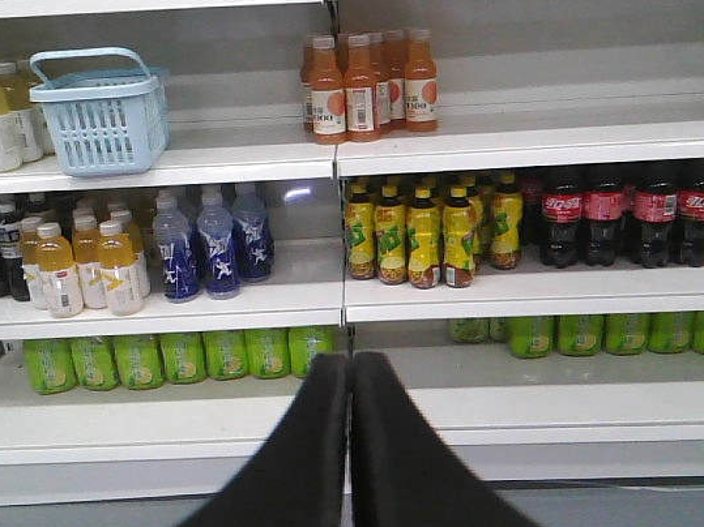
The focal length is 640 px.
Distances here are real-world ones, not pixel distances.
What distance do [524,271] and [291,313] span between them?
493mm

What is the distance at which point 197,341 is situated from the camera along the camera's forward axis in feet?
4.824

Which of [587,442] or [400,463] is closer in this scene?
[400,463]

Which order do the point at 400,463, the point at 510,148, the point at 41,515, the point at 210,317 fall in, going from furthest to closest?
1. the point at 41,515
2. the point at 210,317
3. the point at 510,148
4. the point at 400,463

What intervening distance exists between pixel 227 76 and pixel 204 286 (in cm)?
47.3

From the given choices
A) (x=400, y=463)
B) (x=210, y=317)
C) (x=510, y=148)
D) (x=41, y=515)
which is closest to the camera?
(x=400, y=463)

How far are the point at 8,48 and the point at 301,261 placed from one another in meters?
0.797

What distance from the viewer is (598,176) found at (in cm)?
130.2

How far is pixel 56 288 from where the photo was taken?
4.111 feet

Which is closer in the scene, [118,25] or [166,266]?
[166,266]

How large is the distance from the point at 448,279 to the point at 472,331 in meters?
0.317

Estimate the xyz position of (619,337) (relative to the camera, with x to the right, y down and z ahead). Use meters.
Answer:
(0.605, 0.167, 1.481)

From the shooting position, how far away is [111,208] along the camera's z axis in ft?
4.342

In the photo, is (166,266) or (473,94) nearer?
(166,266)

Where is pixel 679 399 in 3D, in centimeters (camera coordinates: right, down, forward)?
(67.4, 28.1, 135.5)

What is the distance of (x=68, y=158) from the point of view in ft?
3.610

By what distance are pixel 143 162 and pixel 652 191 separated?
974 millimetres

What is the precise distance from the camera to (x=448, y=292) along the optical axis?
1.288 metres

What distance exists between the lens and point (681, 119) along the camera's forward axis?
4.154 ft

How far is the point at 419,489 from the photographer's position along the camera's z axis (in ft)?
0.246

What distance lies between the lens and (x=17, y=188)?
116.0 cm

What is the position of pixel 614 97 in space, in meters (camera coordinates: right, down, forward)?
(0.579, -0.369, 1.426)

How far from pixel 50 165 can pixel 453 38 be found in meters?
0.864
